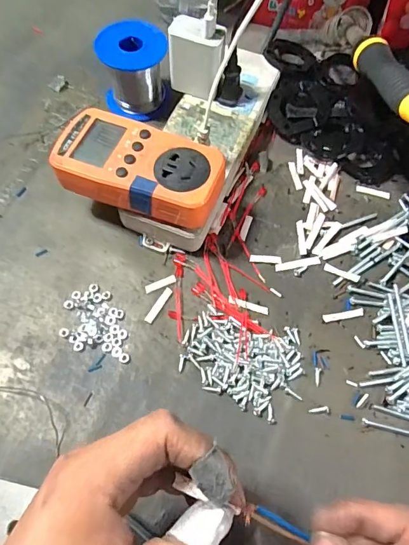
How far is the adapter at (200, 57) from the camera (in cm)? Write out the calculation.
Opposite edges: (197, 18), (197, 97)
Real span ~ 7.1 cm
Span in pixels = 97 - 18 = 79 px
Focal length ~ 410 px
Depth = focal length * real span / span in pixels = 410 * 7.1 / 79 = 36.8 cm
